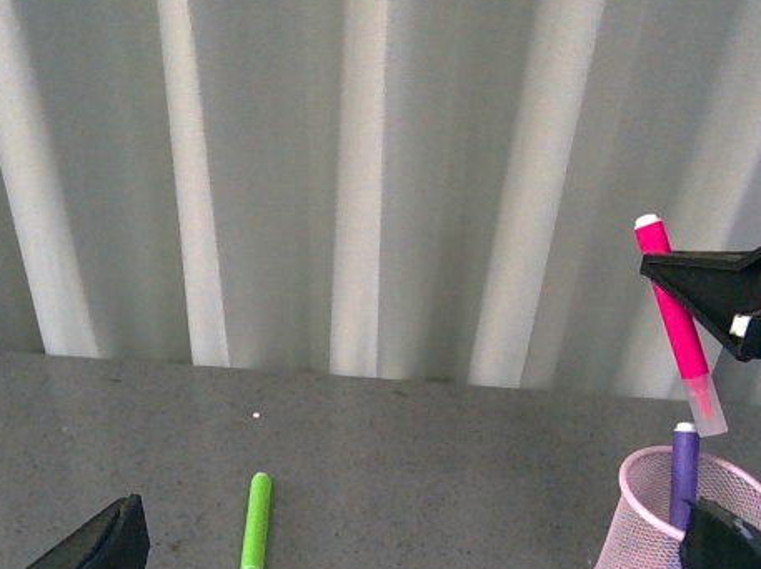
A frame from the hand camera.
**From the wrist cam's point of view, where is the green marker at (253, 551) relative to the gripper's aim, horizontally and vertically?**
Left: 7.2 centimeters; down: 25.4 centimeters.

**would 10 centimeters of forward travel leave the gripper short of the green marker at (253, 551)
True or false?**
True.

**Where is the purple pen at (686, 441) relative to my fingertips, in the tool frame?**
Right: 20.0 centimeters; down: 16.4 centimeters; forward: 25.8 centimeters.

